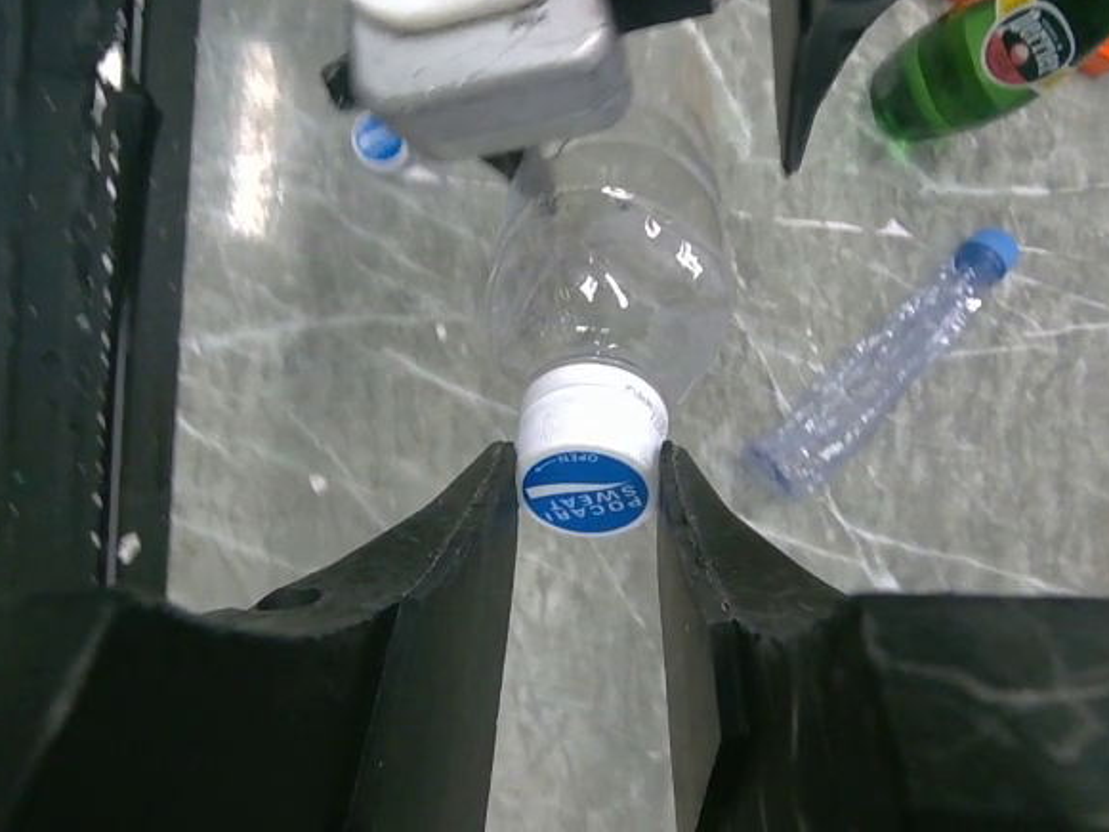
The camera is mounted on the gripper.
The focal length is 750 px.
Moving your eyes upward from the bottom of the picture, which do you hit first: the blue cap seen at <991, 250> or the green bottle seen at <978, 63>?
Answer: The blue cap
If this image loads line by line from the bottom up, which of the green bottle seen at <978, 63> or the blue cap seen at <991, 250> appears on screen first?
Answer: The blue cap
